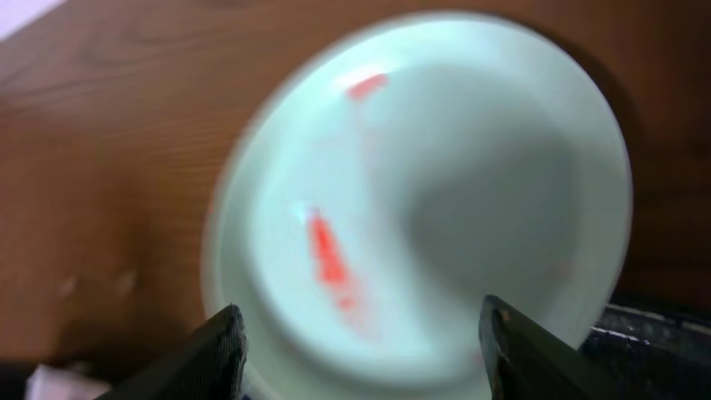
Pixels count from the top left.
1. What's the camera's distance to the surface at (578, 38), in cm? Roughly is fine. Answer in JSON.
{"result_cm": 15}
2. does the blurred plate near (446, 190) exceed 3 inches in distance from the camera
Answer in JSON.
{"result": true}
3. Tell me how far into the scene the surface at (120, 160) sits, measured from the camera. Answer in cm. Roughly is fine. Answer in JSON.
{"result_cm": 31}
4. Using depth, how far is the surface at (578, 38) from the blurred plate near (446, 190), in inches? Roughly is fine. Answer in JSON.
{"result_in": 3}
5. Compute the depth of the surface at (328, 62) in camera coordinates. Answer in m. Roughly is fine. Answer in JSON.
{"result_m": 0.19}
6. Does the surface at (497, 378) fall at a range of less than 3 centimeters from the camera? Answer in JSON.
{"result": false}
